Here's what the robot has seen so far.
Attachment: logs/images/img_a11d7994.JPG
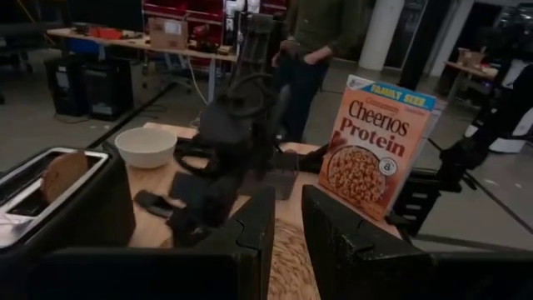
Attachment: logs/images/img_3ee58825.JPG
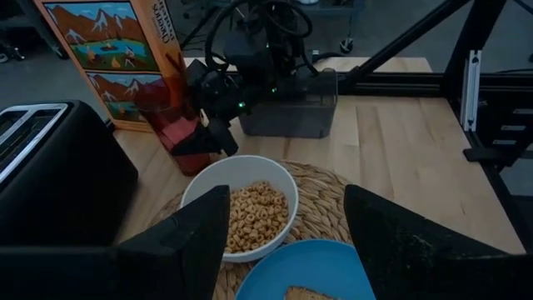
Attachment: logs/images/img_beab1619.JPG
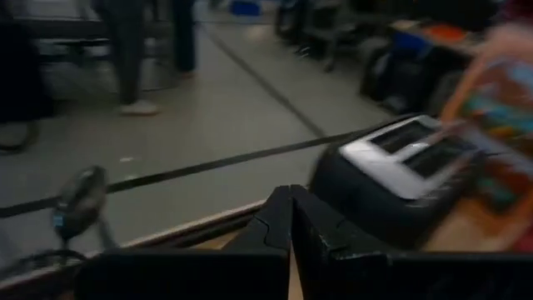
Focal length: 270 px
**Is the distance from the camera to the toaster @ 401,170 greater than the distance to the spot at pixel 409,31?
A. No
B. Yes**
A. No

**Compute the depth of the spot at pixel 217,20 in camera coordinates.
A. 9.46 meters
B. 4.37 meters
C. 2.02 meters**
B. 4.37 meters

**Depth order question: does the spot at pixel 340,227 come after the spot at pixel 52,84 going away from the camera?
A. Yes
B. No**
B. No

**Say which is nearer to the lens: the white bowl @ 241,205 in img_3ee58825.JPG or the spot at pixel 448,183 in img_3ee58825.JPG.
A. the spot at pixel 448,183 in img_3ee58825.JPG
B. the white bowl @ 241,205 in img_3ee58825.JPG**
B. the white bowl @ 241,205 in img_3ee58825.JPG

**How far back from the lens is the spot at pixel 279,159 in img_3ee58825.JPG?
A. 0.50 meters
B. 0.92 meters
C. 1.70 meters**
A. 0.50 meters

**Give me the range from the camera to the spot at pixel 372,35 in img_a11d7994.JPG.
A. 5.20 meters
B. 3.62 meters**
A. 5.20 meters

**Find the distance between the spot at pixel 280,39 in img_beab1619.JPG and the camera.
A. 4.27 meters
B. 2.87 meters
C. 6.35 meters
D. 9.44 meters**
A. 4.27 meters

